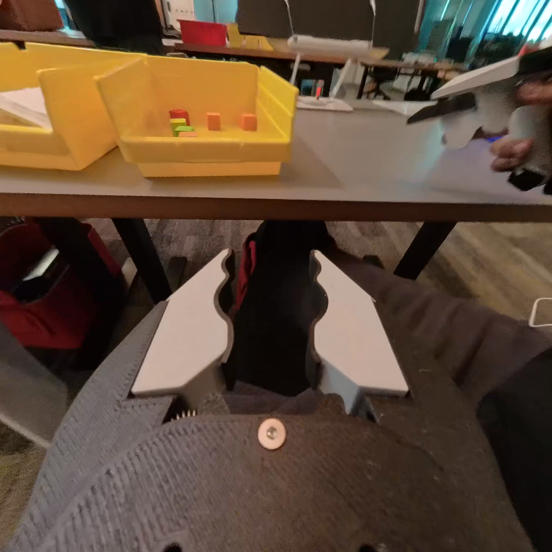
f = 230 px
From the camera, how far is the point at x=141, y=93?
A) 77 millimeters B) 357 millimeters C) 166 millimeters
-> B) 357 millimeters
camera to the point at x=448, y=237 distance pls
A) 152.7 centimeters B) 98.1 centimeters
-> A) 152.7 centimeters
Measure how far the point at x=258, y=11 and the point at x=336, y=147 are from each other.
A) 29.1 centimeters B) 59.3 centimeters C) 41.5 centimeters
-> C) 41.5 centimeters
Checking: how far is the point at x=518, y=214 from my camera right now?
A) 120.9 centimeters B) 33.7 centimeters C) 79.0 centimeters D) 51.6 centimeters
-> B) 33.7 centimeters
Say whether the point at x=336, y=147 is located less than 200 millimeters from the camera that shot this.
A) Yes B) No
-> B) No
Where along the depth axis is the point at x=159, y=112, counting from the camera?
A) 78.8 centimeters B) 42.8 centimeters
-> B) 42.8 centimeters
